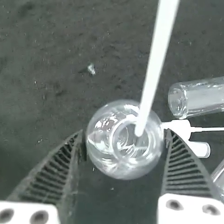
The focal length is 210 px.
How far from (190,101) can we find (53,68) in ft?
0.54

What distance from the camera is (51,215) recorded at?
0.241 ft

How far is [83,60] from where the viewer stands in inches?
10.40

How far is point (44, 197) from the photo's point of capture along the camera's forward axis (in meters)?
0.09

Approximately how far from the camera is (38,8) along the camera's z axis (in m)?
0.28

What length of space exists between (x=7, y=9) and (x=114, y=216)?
0.926 feet

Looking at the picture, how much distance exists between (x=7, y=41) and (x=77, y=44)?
8.5 cm

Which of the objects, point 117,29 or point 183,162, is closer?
point 183,162

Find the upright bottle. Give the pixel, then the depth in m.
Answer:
[100,145], 0.126 m

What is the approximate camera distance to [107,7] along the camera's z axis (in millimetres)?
294

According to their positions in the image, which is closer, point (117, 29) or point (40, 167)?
point (40, 167)

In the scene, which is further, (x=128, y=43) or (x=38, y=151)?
(x=128, y=43)

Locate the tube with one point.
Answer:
(155, 60)

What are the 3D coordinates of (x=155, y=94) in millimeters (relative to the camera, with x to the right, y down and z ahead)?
(55, -22, 262)

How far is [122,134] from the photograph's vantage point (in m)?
0.12

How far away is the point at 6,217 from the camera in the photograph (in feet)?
0.25

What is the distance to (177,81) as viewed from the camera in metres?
0.27

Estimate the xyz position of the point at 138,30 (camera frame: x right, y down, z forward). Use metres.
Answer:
(0.037, -0.111, 0.289)
